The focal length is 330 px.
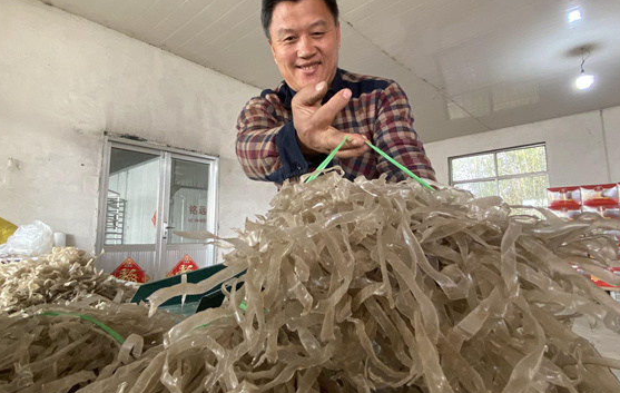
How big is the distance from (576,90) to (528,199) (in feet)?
7.24

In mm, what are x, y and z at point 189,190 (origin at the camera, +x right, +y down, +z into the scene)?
(-1365, -67, 3677)

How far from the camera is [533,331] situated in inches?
9.8

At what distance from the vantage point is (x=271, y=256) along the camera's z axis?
0.91ft

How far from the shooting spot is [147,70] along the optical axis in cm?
332

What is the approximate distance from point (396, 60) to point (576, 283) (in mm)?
3997

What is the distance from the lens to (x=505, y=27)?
3186 mm

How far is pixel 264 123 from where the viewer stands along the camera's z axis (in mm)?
913

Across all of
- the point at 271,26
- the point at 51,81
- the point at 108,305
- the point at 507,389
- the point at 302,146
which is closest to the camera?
the point at 507,389

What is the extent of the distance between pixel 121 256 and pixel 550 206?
17.5ft

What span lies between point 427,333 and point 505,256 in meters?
0.09

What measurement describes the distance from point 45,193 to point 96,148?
1.81 feet

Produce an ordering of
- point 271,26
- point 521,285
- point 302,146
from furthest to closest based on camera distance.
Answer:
point 271,26 > point 302,146 > point 521,285

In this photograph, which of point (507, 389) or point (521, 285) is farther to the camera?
point (521, 285)

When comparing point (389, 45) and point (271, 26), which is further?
point (389, 45)

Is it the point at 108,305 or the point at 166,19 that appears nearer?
the point at 108,305

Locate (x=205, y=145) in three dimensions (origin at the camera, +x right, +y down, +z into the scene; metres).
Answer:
(-1.21, -0.60, 3.74)

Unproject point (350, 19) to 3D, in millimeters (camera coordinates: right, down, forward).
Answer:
(380, -1688, 3056)

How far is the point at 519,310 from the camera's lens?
264 mm

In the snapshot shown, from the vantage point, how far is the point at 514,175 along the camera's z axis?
6.21 m

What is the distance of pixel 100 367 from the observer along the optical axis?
0.38 metres

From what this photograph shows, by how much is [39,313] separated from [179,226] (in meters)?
3.26

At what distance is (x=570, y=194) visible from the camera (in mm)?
4376
